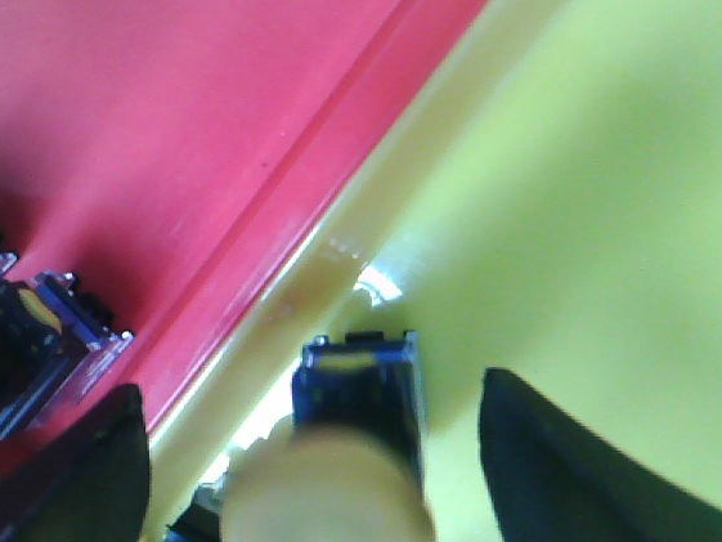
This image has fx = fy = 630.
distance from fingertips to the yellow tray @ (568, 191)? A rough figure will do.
97 millimeters
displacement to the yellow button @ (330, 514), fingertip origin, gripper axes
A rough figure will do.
2 millimeters to the right, 5 millimeters down, 16 millimeters back
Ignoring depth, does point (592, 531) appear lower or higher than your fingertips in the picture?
lower
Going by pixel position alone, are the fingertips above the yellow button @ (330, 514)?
yes
